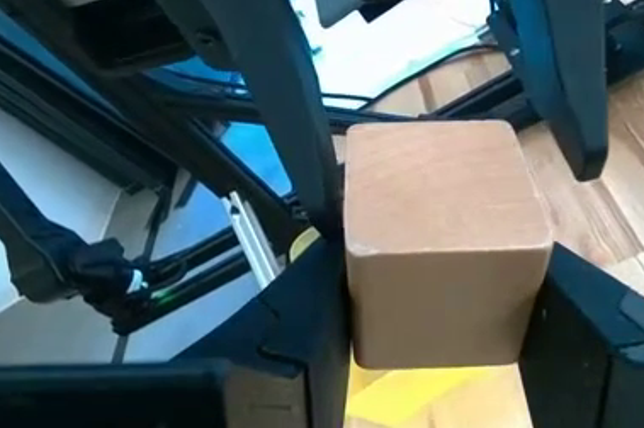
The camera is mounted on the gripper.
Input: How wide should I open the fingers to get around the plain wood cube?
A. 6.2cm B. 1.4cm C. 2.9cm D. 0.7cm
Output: C
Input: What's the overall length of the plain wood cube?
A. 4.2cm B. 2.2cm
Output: A
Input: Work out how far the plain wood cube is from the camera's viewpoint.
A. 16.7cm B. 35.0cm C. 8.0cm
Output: C
